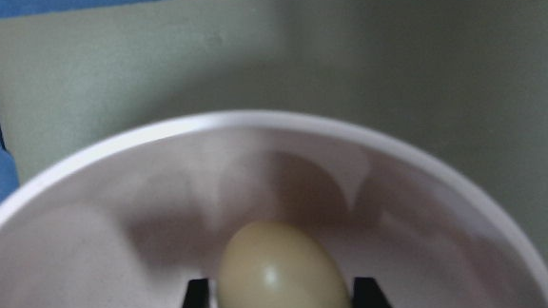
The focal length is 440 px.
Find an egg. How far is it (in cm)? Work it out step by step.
Position in the image: (283, 295)
Edges: (217, 297), (349, 297)
Size in pixels = 349 - 217 = 132 px
True size: about 4.0 cm
Depth = focal length * true size / size in pixels = 440 * 4.0 / 132 = 13.3 cm
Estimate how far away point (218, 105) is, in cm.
15.6
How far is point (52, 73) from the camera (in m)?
0.153
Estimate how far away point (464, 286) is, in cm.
16.7
